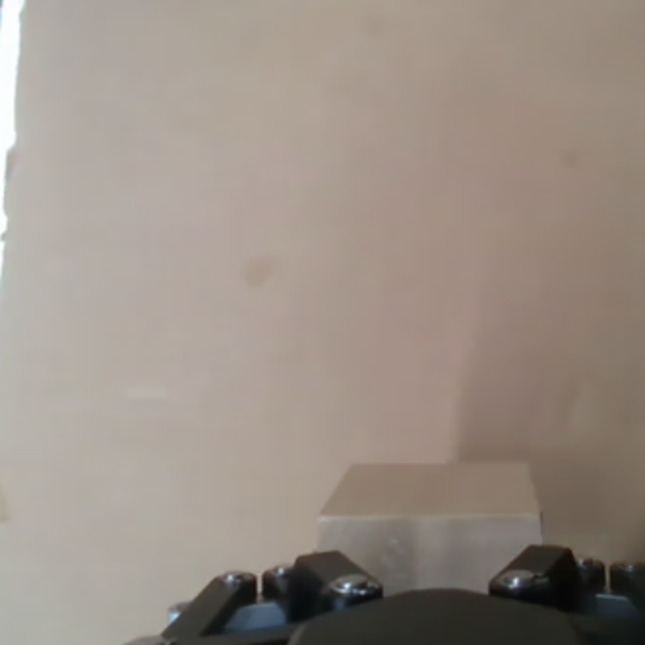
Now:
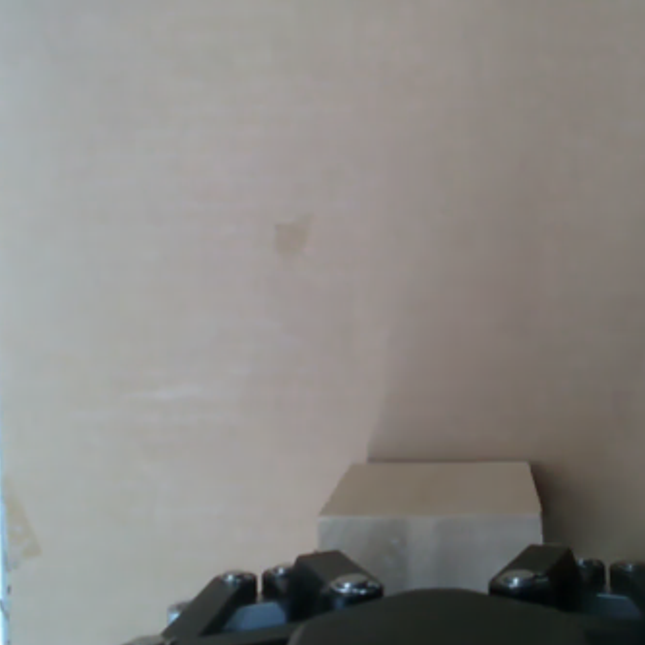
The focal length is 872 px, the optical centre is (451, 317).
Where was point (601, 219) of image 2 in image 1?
[514, 284]
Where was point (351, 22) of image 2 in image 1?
[326, 104]
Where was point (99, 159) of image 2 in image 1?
[104, 192]
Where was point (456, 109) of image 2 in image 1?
[404, 182]
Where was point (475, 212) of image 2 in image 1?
[411, 267]
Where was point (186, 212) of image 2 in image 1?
[171, 243]
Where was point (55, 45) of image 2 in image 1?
[79, 96]
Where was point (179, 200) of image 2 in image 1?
[166, 232]
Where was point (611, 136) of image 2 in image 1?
[527, 218]
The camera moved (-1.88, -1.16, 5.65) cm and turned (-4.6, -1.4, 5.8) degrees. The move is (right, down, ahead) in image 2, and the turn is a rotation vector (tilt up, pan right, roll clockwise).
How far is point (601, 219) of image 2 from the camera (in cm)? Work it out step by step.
Same point in image 1: (514, 284)
Lens distortion: small
Without the rotation = (514, 284) rotated by (4.6, 1.4, -5.8) degrees = (529, 206)
Shift in x = 529 − 601 = -72 px
Pixels from centre = 529 − 451 = 78 px
Depth = (focal length × move right − pixels from centre × move ahead) / shift = (872 × (-1.88) − 78 × 5.65) / (-72) = (-1639.36 − 440.7) / (-72) = -2080.06 / (-72) = 28.9 cm
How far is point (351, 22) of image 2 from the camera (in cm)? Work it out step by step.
Same point in image 1: (326, 104)
Lens distortion: small
Without the rotation = (326, 104) rotated by (4.6, 1.4, -5.8) degrees = (320, 42)
Shift in x = 320 − 351 = -31 px
Pixels from centre = 320 − 451 = -131 px
Depth = (focal length × move right − pixels from centre × move ahead) / shift = (872 × (-1.88) − (-131) × 5.65) / (-31) = (-1639.36 − (-740.15)) / (-31) = -899.21 / (-31) = 29.0 cm
